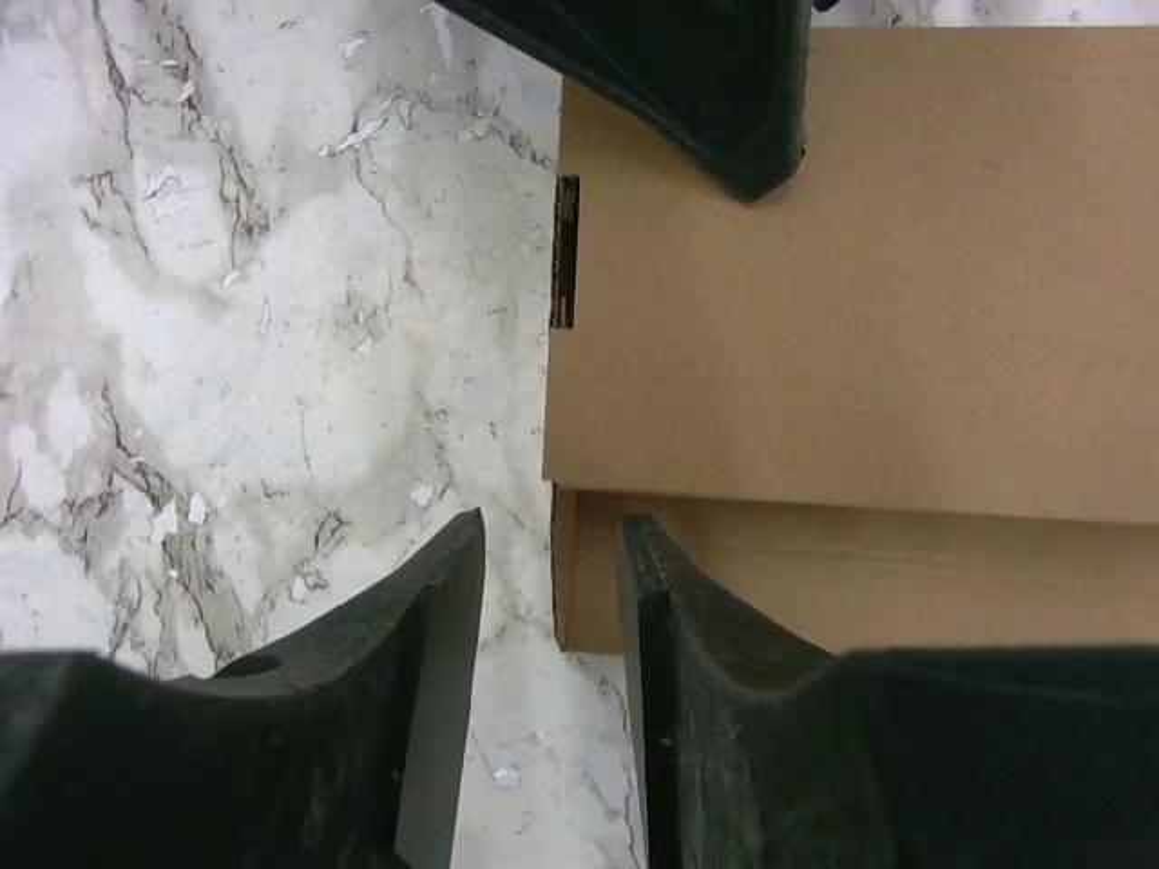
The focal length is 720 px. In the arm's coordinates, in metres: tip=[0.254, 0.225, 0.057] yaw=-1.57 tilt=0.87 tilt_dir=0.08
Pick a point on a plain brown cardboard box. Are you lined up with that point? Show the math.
Plain brown cardboard box: pixel (871, 384)
Spot straight below the gripper: (566, 507)
Gap right in the image ≈ 0.062 m
Gap up in the image ≈ 0.028 m
Image right, in the arm's axes = (cos(yaw), sin(yaw)) = (cos(-1.57), sin(-1.57)) = (0.001, -1.000)
Image up, in the arm's axes = (-sin(yaw), cos(yaw)) = (1.000, 0.001)
Move = gap right × image right + gap up × image up = 0.062 × (0.001, -1.000) + 0.028 × (1.000, 0.001) = (0.028, -0.062) m
Goal = tip + move = (0.254, 0.225) + (0.028, -0.062) = (0.282, 0.163) m
Distance to move = √(0.028² + (-0.062)²) = 0.068 m
Lined up (within 0.02 m)? 0.068 ≥ 0.02, so no
